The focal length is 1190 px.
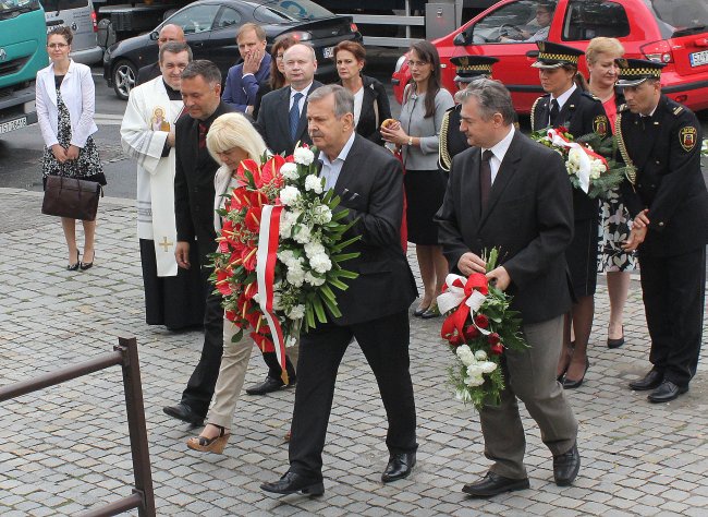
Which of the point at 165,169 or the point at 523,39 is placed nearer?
the point at 165,169

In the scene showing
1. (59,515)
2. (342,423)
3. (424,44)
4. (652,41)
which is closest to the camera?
(59,515)

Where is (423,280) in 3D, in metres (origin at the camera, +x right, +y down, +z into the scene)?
(0.50, 0.16, 8.68)

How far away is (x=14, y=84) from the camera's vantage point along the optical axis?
1562 centimetres

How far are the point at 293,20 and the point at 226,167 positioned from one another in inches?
464

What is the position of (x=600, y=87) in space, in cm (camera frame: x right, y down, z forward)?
(153, -105, 739)

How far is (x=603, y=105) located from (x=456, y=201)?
6.80 feet

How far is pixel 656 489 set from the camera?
567cm

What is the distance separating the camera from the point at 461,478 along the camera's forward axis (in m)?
5.93

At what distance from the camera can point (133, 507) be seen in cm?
447

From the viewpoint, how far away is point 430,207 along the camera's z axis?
8500 mm

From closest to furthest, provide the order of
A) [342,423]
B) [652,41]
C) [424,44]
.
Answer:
[342,423] < [424,44] < [652,41]

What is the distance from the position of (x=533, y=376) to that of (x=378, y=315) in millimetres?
776

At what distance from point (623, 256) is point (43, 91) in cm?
541

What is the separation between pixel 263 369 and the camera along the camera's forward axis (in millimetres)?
7715

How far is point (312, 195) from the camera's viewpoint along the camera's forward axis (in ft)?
17.9

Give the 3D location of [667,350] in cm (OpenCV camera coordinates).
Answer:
(183, 54, 697)

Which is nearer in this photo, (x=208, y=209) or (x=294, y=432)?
(x=294, y=432)

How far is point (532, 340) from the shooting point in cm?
553

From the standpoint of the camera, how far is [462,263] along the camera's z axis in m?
5.48

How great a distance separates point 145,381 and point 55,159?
342cm

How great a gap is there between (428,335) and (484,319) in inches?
114
